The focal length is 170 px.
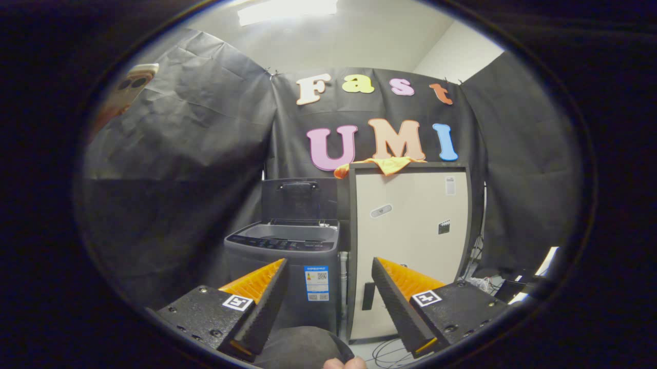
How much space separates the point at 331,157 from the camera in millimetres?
938

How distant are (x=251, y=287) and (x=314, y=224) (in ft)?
1.984

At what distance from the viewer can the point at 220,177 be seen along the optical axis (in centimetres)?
56.4

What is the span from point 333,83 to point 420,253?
122.2cm

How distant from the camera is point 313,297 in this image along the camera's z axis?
387 mm

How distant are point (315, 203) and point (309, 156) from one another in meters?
0.385

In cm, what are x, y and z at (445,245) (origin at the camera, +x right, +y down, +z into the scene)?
(33.4, 18.5, 39.6)

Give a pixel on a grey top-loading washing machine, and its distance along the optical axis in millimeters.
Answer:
(295, 284), 381 millimeters

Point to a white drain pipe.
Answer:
[343,287]

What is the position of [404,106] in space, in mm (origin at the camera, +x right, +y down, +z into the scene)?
(467, -640, 901)

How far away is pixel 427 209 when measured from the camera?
1.320 feet

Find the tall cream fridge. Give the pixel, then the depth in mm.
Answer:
(410,230), 403 mm

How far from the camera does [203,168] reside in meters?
0.459

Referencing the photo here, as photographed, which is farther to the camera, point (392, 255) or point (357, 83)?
point (357, 83)

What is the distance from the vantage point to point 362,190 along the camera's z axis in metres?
0.411

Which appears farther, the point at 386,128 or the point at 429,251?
the point at 386,128

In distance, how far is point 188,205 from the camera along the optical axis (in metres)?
0.413

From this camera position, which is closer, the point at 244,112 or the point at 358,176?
the point at 358,176

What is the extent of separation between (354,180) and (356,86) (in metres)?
0.956

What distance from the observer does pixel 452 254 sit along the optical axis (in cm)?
39.3
